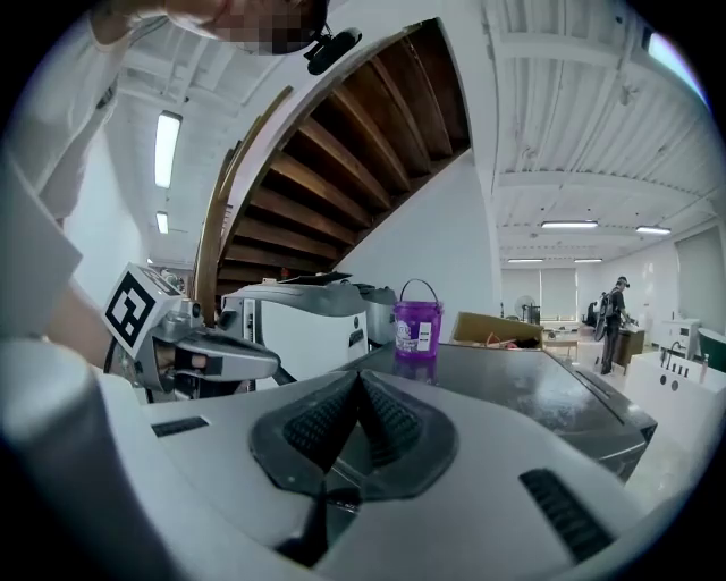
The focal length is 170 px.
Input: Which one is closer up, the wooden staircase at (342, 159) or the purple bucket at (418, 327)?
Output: The purple bucket
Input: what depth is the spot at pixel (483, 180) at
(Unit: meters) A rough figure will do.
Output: Around 1.49 meters
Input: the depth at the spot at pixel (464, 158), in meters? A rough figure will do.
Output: Around 1.35 meters
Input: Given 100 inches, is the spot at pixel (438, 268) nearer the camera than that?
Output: Yep
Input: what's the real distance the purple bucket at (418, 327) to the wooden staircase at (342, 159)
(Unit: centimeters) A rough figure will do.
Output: Around 118 centimeters
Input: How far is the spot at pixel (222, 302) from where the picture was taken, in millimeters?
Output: Around 700 millimeters
